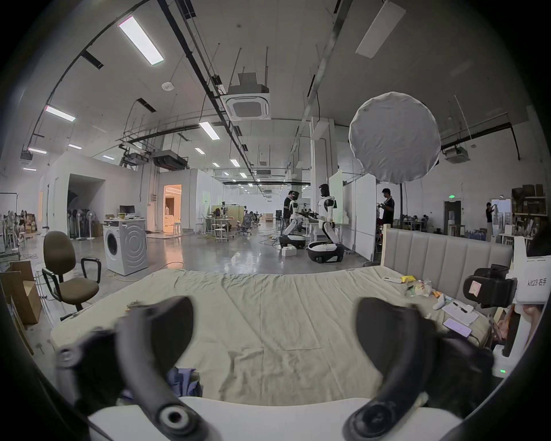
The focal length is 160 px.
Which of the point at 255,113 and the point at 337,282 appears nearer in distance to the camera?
the point at 337,282

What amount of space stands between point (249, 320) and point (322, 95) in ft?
19.90

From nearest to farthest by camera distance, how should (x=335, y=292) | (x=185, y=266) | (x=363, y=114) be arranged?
1. (x=335, y=292)
2. (x=363, y=114)
3. (x=185, y=266)

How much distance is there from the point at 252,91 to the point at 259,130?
448.9 centimetres

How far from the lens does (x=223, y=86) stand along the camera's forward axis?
404.8 centimetres

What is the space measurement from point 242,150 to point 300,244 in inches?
217.08

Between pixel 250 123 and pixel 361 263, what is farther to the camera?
pixel 250 123

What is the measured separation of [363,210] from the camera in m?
3.19

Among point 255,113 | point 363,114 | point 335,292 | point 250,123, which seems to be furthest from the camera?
point 250,123

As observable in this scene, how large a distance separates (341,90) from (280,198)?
205.44 inches

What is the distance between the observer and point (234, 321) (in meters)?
0.60

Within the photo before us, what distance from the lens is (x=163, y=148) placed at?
230.08 inches

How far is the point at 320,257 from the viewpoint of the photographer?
9.897ft

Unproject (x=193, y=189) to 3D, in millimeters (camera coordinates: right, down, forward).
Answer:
(-3692, -1416, 6645)

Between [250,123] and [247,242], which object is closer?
[247,242]

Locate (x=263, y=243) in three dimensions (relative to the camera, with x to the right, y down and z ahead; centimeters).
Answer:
(-38.6, 71.2, 523.5)

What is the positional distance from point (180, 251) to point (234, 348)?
4096mm

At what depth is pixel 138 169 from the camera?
546.9 centimetres

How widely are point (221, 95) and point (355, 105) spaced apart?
178.54 inches

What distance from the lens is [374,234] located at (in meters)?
2.70

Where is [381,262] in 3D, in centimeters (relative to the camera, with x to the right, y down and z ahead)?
(98.6, 38.2, 128.7)

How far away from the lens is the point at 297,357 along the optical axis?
1.343 ft

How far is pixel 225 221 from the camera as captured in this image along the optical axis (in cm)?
645.3
